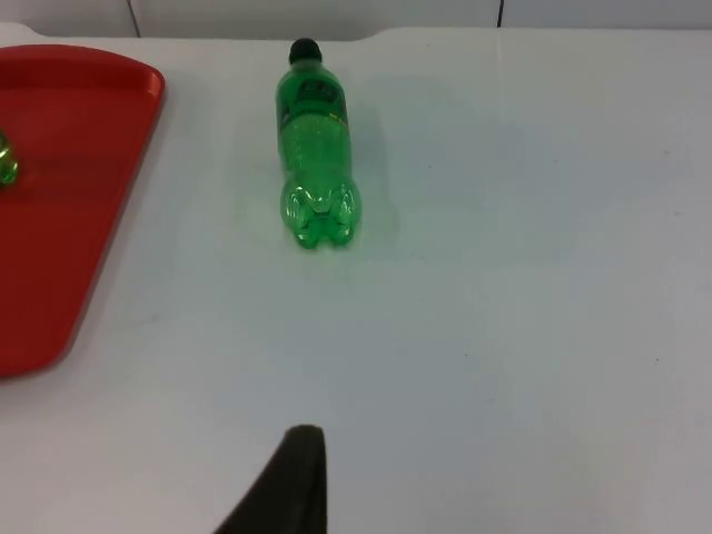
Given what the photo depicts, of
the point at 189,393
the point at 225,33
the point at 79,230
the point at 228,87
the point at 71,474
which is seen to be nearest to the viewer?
the point at 71,474

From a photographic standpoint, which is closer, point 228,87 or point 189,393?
point 189,393

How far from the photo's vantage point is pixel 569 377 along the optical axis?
0.444m

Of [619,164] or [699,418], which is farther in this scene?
[619,164]

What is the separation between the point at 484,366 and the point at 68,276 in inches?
12.35

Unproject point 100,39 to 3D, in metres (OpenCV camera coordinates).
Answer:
(-0.274, -0.267, 0.738)

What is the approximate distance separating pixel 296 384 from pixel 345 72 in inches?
14.33

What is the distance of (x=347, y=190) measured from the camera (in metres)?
0.510

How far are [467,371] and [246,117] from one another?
1.100 ft

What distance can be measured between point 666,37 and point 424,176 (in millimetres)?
331

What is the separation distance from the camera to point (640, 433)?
417mm

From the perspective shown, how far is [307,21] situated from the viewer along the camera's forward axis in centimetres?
73.7

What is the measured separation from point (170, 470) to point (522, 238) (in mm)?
304

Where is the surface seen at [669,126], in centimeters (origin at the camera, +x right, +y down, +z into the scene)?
(27.8, -14.2, 60.7)

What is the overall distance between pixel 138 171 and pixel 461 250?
0.942 ft

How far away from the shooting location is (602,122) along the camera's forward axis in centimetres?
61.3

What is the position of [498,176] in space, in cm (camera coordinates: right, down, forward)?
(12.1, -9.3, 57.3)

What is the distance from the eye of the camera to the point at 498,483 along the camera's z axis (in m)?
0.400

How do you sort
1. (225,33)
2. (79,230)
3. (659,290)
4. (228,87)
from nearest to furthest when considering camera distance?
(659,290) → (79,230) → (228,87) → (225,33)

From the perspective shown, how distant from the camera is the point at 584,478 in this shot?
400mm

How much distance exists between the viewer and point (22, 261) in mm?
525

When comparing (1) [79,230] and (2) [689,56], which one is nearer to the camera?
(1) [79,230]

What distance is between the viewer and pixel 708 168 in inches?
22.40
